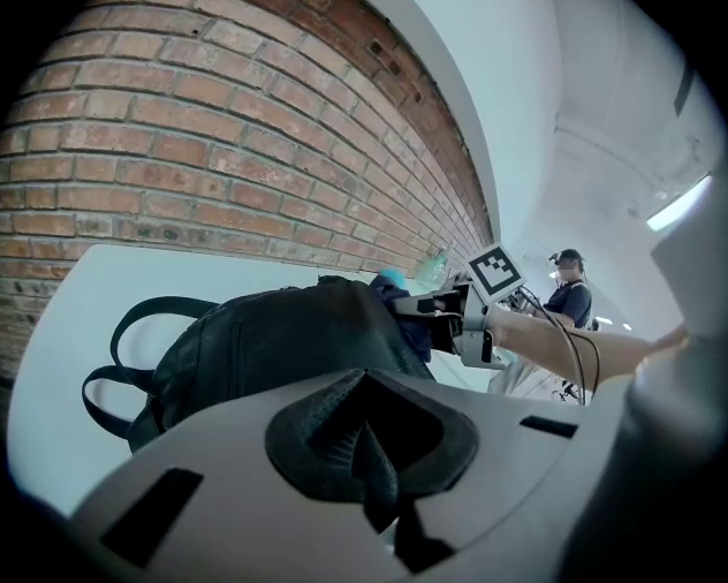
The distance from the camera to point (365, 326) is 20 cm.
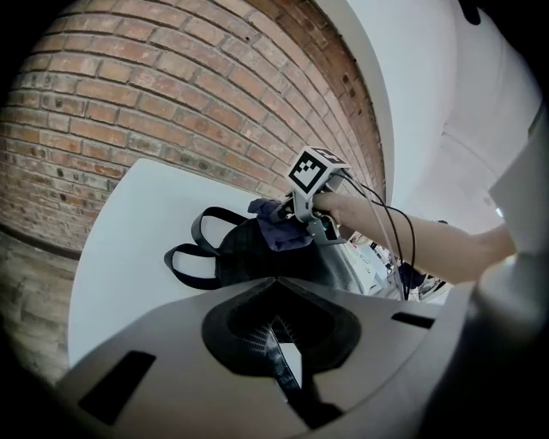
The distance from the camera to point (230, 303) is 6 cm.
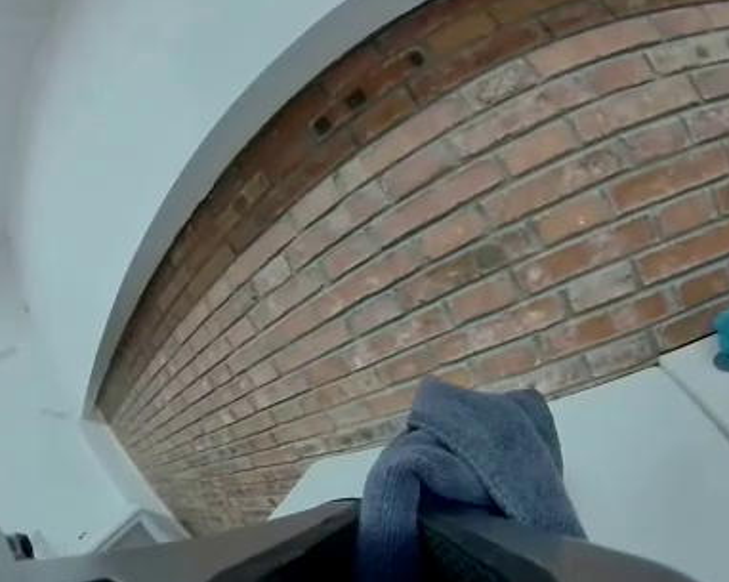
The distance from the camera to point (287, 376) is 67 cm.
